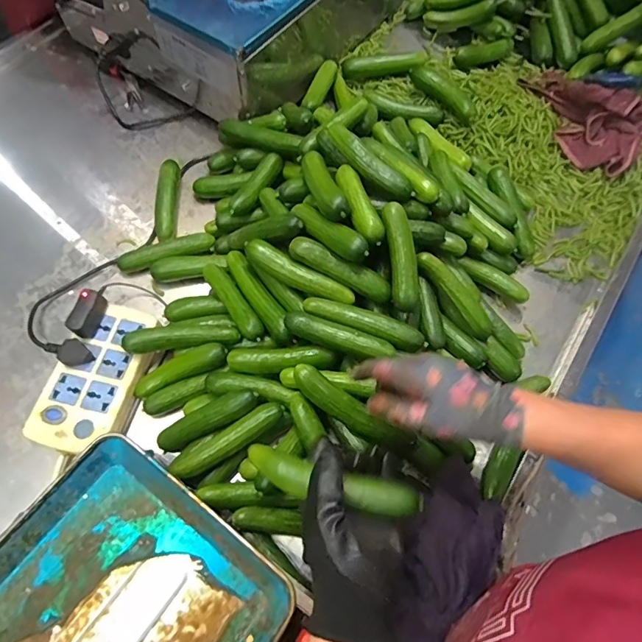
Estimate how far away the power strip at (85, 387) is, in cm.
53.0
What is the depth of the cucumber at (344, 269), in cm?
51.8
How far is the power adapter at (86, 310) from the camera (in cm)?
53.3
